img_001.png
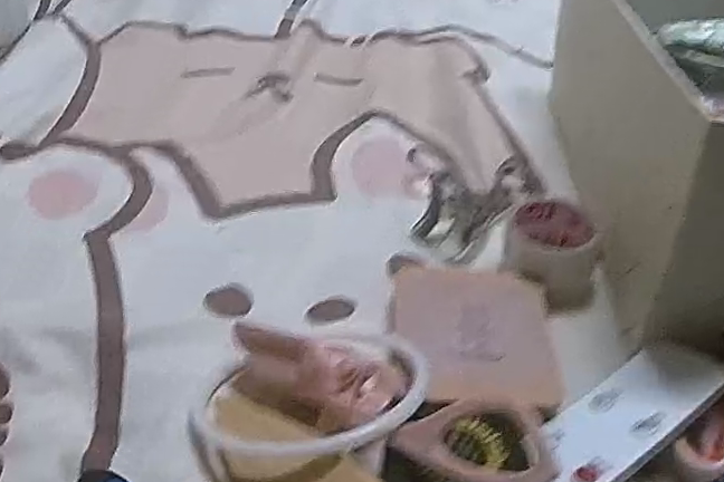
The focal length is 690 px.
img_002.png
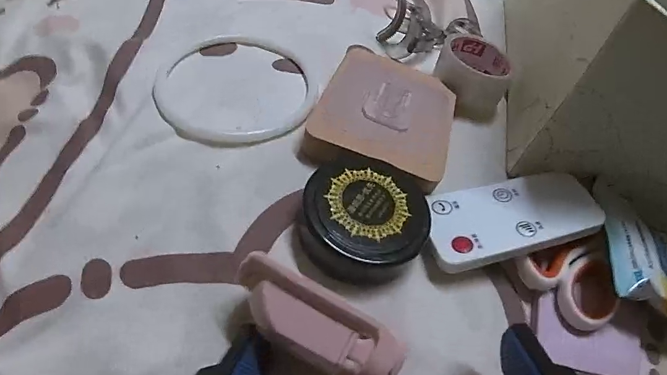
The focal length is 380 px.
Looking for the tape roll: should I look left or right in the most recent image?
right

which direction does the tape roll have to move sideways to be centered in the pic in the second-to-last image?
left

